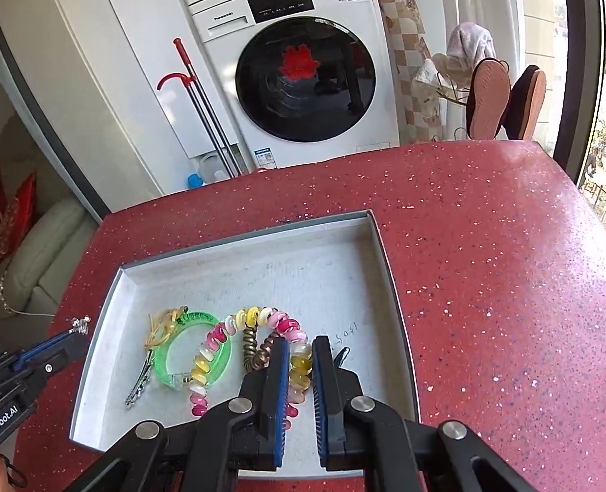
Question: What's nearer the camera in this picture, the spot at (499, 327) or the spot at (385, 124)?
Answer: the spot at (499, 327)

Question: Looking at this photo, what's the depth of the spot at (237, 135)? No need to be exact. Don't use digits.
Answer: one hundred twelve centimetres

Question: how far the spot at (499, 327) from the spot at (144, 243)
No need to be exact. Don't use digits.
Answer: forty-four centimetres

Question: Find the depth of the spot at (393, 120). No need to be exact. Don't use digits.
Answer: one hundred seven centimetres

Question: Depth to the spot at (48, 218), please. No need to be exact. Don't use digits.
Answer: eighty-three centimetres

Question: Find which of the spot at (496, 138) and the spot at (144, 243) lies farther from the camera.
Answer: the spot at (496, 138)

